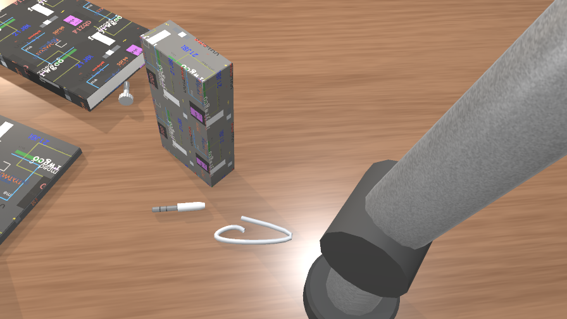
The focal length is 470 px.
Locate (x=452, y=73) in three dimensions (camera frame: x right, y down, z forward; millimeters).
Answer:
(271, -138, 751)

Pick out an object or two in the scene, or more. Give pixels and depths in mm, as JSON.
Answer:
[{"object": "plug", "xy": [180, 207], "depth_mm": 555}, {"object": "bolt", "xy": [126, 95], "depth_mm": 643}, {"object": "box", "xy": [192, 100], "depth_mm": 479}]

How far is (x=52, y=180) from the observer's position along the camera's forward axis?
1.856 ft

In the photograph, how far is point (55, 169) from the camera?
57.2cm

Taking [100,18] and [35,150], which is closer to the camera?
[35,150]

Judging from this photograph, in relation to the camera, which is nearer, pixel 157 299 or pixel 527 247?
pixel 157 299

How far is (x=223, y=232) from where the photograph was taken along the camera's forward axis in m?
0.547

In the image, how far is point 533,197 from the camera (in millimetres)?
614

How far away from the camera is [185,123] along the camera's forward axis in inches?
20.60

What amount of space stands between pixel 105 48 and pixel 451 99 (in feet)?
1.714

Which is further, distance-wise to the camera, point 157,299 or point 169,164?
point 169,164

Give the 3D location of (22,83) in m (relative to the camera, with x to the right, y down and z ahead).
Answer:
(-0.372, -0.108, 0.667)

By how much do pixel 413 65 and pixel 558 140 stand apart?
56.6cm

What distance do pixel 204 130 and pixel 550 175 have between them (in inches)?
18.57

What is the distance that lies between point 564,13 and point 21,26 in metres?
0.735

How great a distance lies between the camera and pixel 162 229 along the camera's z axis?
54.6 centimetres

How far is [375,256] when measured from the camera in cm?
33.9

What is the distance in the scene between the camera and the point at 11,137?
23.48 inches
